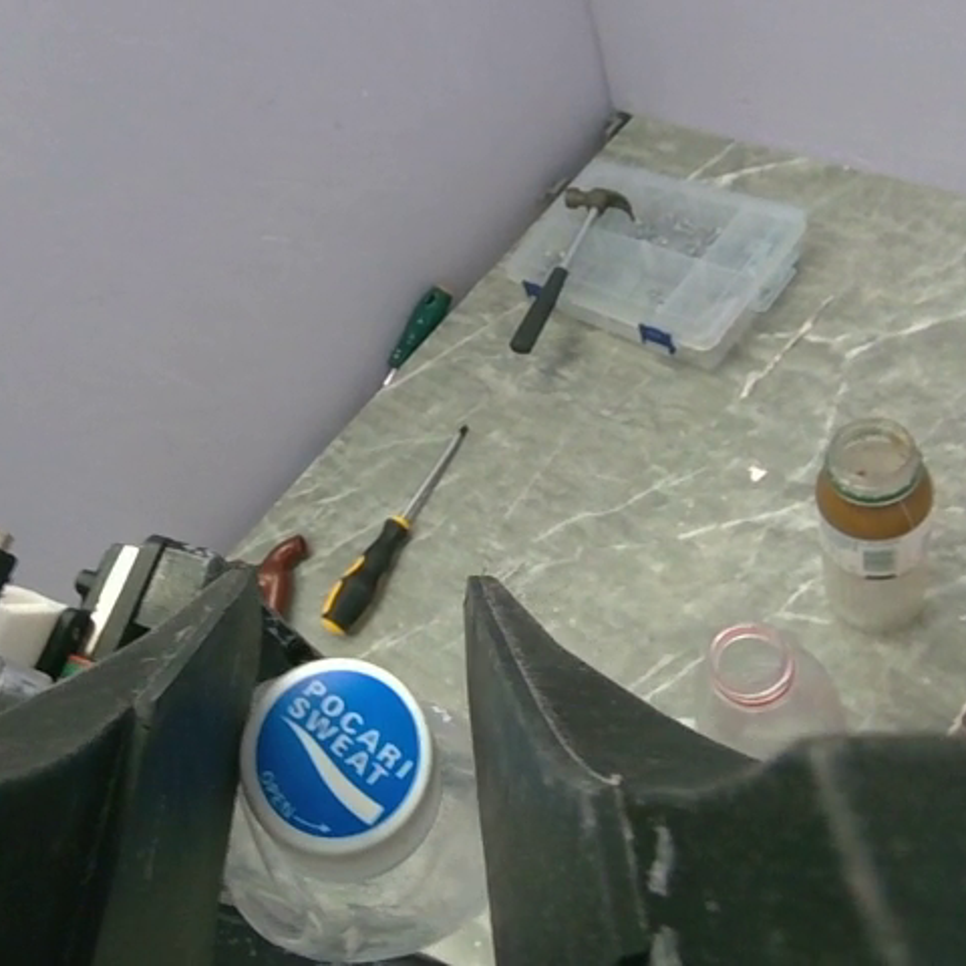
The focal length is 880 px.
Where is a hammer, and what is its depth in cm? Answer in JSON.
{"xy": [598, 200], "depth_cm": 71.7}
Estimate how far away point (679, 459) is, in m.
0.632
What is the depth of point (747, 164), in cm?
74.5
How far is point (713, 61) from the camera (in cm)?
72.6
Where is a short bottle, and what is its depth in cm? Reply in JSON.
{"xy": [870, 484], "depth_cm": 40.5}
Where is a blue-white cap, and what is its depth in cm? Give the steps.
Position in the image: (337, 749)
Opposite edges: (340, 659), (340, 878)
Apparent size = 878 − 659 = 219 px
Actual size ≈ 3.1 cm
Distance from the camera = focal length × actual size ÷ apparent size = 880 × 3.1 ÷ 219 = 12.5 cm
